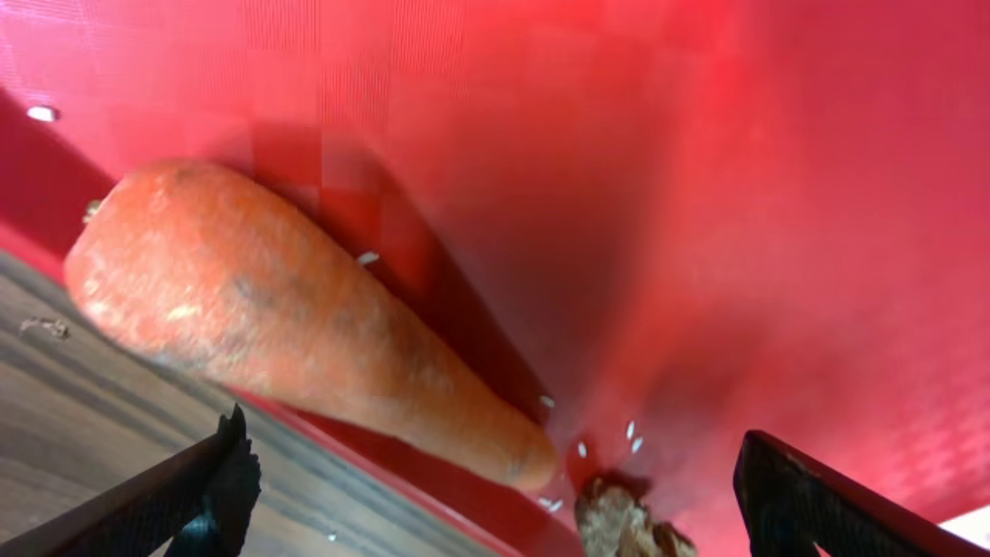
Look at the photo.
[request] How far must the fingertips go to be at the carrot? Reply in plain English.
[reply] The Euclidean distance from the gripper fingertips to the carrot is 58 millimetres.
